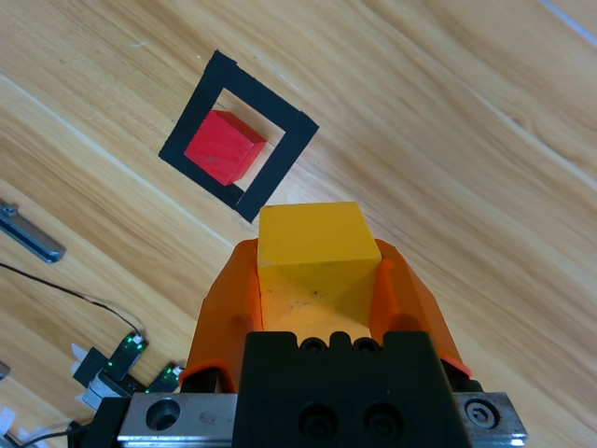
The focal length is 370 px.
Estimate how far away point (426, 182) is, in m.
0.290
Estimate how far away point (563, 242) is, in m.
0.285
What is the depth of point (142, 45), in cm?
29.8
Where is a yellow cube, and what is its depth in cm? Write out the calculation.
Pixel: (318, 252)
Opposite edges: (259, 274), (376, 270)
Apparent size = sqrt((376 - 259)**2 + (274 - 270)**2) = 117 px
Actual size ~ 4.1 cm
Depth = focal length * actual size / apparent size = 370 * 4.1 / 117 = 13.0 cm
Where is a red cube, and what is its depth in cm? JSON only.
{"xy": [225, 147], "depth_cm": 25.6}
